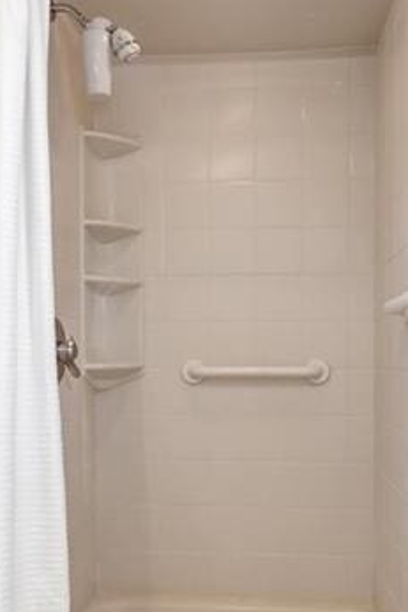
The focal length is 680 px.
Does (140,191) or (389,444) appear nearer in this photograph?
(389,444)

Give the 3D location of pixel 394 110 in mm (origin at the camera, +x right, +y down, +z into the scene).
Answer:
(520, -515, 1964)

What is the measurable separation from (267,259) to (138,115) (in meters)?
0.63

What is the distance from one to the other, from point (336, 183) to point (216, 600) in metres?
1.41

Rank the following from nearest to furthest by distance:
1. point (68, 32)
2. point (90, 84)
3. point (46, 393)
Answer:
point (46, 393)
point (90, 84)
point (68, 32)

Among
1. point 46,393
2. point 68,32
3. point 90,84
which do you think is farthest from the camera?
point 68,32

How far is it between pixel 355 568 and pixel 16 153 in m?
1.66

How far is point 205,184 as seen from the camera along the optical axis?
233cm

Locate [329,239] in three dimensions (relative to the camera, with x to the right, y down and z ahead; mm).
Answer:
(408, -202, 2278)

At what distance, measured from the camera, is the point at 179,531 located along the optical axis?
7.23 ft

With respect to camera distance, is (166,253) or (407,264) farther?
(166,253)

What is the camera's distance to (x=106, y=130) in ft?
7.73

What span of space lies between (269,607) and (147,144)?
1562 millimetres

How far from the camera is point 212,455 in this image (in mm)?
2232

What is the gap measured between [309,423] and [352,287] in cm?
46

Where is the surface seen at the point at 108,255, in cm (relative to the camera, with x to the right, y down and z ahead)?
(-31, -15, 232)

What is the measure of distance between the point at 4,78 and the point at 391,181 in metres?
1.14

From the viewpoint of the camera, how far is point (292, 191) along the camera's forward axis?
2298mm

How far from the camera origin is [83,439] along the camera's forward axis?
2.13 meters

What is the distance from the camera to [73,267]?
2066 mm

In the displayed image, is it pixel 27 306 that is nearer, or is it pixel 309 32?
pixel 27 306

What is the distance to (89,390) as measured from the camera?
2.23 m

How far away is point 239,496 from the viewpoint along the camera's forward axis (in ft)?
7.24
